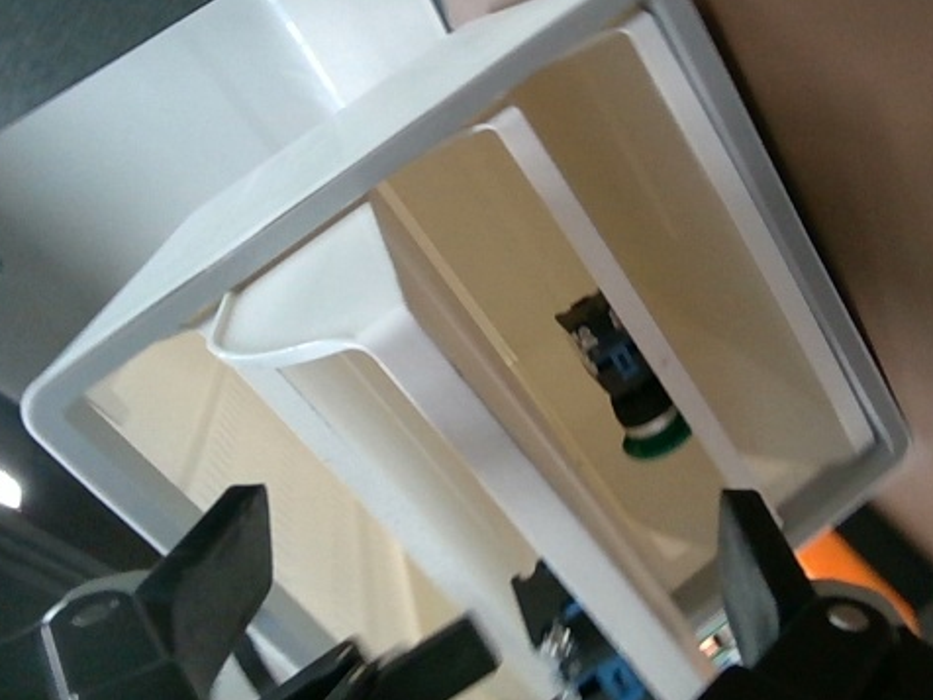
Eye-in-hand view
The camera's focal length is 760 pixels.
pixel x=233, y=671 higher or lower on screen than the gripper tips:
lower
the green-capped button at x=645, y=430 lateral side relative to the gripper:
right
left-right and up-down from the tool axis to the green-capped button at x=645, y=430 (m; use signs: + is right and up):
0.058, -0.042
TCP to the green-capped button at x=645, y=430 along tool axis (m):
0.185
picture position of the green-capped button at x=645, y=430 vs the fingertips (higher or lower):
higher
